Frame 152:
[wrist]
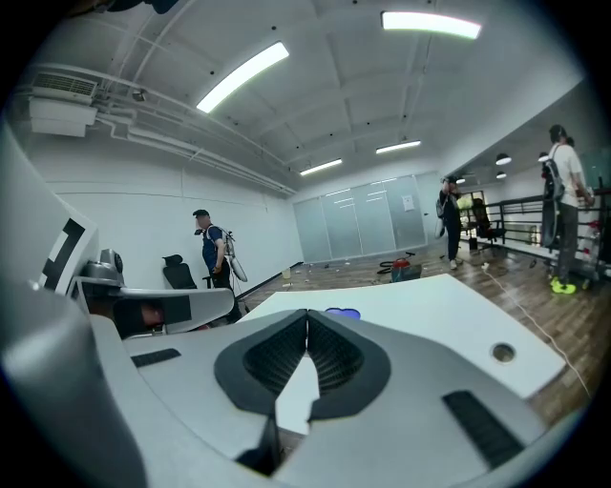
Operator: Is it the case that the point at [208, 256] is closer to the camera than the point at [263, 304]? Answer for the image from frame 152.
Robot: nope
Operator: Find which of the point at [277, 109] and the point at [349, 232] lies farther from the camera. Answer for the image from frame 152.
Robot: The point at [349, 232], by depth.
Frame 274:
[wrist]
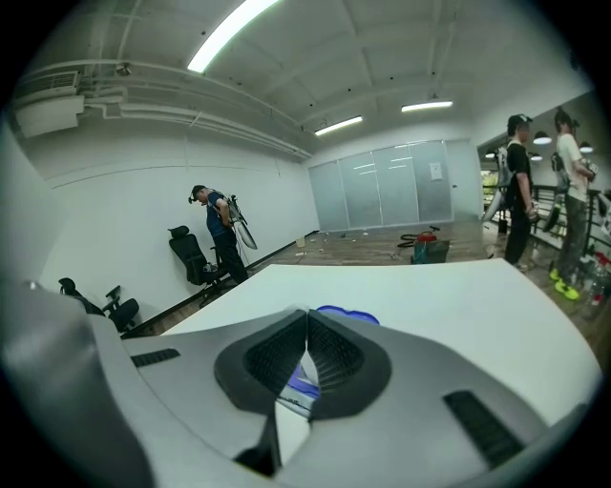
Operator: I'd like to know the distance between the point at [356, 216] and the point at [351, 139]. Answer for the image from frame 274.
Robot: Around 2.42 m, point to point.
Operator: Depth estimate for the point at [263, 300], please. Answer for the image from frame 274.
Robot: I'd say 0.38 m.
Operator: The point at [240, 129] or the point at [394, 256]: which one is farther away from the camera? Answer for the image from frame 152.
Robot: The point at [394, 256] is more distant.
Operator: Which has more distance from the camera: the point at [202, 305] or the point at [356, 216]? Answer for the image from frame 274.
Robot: Probably the point at [356, 216].
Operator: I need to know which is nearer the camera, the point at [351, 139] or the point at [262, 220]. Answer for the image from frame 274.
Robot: The point at [262, 220], I think.
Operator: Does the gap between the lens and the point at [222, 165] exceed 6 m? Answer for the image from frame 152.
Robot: nope
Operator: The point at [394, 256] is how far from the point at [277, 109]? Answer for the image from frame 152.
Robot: ~4.55 m
